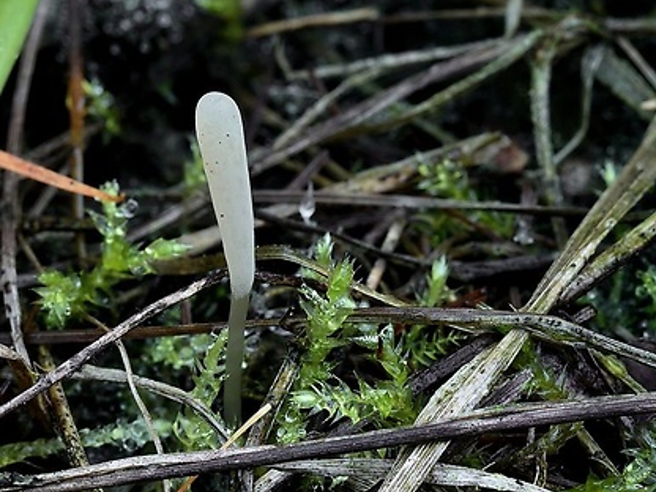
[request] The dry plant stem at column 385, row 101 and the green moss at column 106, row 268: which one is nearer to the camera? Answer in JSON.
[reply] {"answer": "green moss"}
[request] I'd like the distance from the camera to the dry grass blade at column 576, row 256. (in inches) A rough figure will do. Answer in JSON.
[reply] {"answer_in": 5}
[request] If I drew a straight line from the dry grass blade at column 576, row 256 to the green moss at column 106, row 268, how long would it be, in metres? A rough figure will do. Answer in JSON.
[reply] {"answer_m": 0.04}
